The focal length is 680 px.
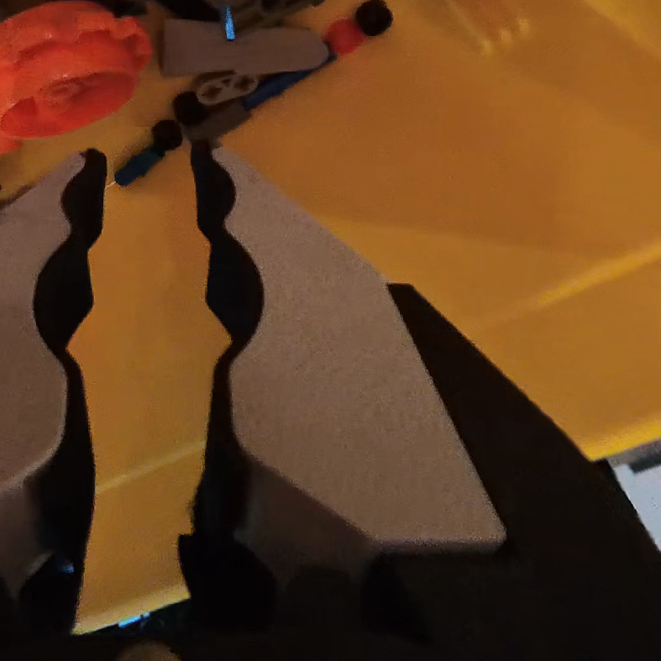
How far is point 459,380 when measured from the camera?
0.293ft

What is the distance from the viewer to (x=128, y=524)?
147 millimetres

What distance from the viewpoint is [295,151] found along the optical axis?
157 mm

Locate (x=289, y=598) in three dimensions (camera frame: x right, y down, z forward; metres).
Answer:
(-0.005, 0.023, 0.065)

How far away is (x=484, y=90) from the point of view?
0.15 meters

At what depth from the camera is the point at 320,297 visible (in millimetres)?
97

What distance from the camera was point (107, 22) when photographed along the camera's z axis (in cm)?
10.9

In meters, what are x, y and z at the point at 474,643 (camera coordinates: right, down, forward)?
(0.010, 0.025, 0.066)

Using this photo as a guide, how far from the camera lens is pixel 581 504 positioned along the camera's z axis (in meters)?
0.08

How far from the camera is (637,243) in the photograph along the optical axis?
0.428 ft

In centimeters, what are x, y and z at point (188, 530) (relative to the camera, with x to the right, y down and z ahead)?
(-3.0, 3.9, 14.2)

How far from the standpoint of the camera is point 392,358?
0.09m
